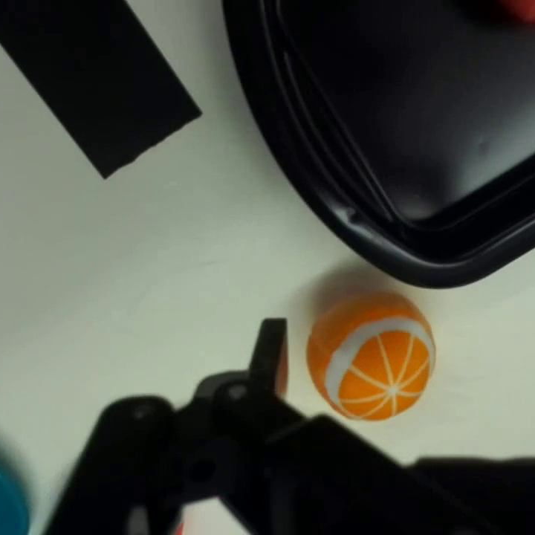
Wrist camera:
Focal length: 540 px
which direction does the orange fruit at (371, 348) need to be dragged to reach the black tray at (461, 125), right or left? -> Right
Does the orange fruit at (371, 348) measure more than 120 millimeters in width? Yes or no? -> No
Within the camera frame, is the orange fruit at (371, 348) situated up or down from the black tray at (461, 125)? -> Down
